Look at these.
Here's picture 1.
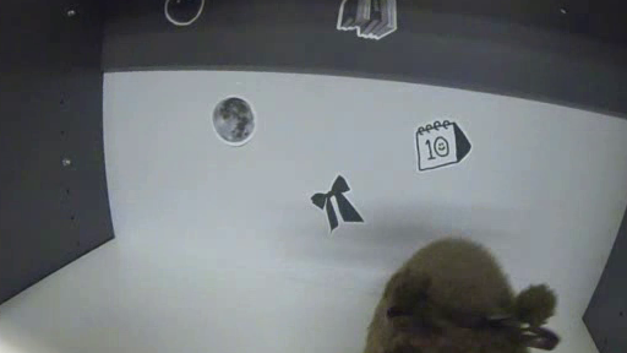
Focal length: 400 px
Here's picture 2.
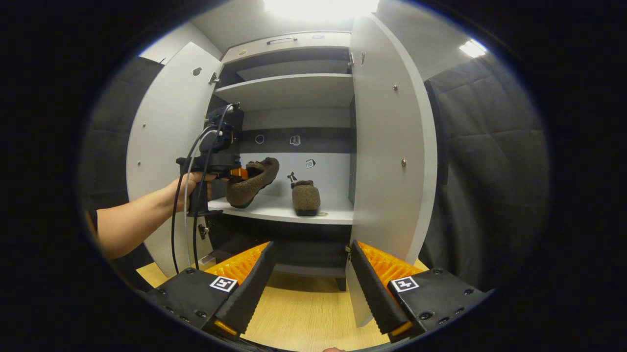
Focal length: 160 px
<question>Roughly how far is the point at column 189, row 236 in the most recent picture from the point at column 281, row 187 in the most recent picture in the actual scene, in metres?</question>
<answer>Approx. 0.430m.</answer>
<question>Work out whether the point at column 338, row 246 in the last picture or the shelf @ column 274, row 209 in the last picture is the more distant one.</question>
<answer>The point at column 338, row 246 in the last picture.</answer>
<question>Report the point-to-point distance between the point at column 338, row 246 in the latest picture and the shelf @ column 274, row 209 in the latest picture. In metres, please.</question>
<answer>Approx. 0.284m.</answer>
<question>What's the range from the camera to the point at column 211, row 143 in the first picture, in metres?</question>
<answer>Approx. 0.329m.</answer>
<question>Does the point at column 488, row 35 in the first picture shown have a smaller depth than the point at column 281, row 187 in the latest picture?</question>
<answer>Yes.</answer>
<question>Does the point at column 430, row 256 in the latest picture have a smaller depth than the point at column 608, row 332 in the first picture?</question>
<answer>No.</answer>
